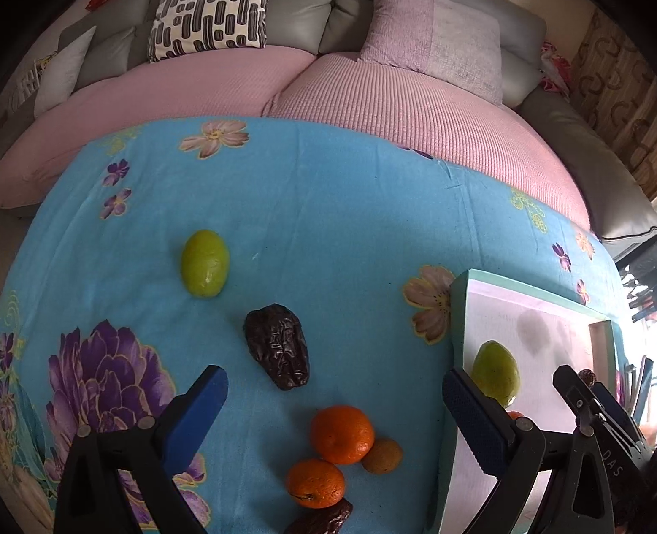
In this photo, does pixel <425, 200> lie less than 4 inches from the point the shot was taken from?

No.

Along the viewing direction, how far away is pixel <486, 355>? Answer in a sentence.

Pixel <486, 355> sits about 5.9 inches away.

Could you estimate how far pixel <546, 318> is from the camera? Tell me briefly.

About 8.0 inches from the camera.

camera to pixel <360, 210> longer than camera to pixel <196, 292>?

Yes.

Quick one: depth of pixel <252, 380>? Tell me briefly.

Roughly 6.1 inches from the viewpoint.

